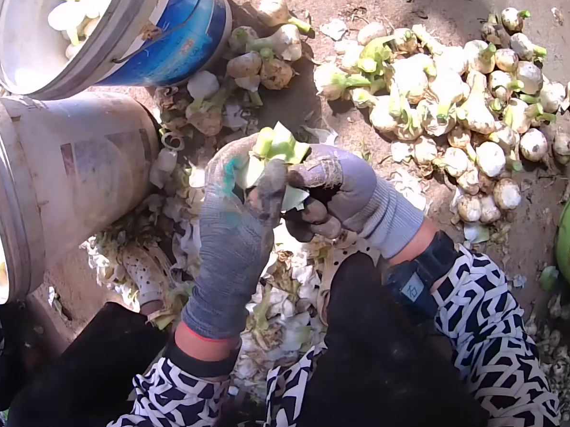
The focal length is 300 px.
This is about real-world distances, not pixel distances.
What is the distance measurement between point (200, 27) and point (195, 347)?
1.307 feet

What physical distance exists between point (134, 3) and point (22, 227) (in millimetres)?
259

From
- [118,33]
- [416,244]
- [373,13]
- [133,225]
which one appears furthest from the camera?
[133,225]

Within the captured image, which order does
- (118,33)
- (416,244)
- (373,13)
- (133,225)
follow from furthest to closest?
(133,225) → (373,13) → (416,244) → (118,33)

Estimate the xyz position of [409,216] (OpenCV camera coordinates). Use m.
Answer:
(0.127, 0.002, 0.279)

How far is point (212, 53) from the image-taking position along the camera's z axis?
0.427 metres

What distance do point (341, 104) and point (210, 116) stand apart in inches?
8.49

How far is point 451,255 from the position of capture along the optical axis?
272 millimetres

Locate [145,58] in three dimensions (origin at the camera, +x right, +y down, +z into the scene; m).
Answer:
(-0.161, -0.192, 0.292)

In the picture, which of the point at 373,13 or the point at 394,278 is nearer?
the point at 394,278

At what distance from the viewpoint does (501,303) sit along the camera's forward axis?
24.4 centimetres

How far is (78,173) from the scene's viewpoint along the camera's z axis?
0.318m

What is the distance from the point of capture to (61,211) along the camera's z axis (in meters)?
0.296

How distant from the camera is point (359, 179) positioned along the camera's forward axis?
251 millimetres

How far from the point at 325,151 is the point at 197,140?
1.066ft

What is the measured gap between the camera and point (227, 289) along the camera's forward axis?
0.233m

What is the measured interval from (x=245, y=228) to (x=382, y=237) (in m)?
0.146

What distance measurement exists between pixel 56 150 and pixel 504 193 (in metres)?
0.667

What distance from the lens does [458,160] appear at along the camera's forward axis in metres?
0.421

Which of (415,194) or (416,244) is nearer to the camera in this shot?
(416,244)

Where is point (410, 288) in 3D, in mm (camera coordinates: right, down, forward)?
(122, 70, 259)

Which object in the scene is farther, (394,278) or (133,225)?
(133,225)

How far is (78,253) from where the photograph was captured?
2.219 ft
